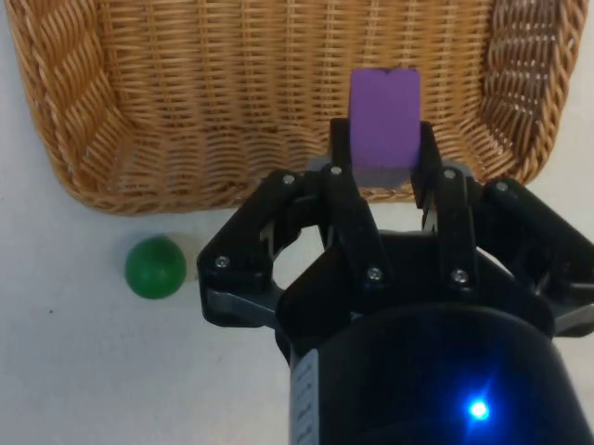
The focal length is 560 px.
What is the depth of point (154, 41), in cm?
33.6
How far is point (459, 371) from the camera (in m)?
0.108
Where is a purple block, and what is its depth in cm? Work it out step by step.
Location: (384, 104)
Edge pixels: (384, 69), (384, 185)
Span in the image = 185 - 69 = 116 px
Real span ≈ 4.4 cm
Distance from the camera = focal length · real span / span in the image = 560 · 4.4 / 116 = 21.2 cm
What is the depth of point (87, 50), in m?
0.323
